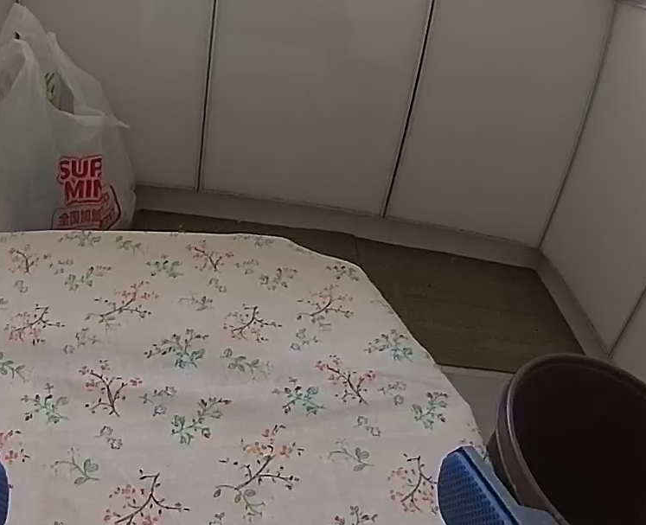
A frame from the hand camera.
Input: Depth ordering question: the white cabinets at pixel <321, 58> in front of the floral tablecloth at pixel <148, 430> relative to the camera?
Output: No.
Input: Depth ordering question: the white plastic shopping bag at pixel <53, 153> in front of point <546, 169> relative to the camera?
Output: Yes.
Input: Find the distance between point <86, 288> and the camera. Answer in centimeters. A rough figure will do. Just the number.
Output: 49
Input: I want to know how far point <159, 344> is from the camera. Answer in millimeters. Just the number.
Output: 446
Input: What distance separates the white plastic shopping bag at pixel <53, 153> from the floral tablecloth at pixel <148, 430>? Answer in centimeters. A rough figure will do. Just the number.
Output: 64
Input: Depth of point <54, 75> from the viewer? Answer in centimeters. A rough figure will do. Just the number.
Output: 81
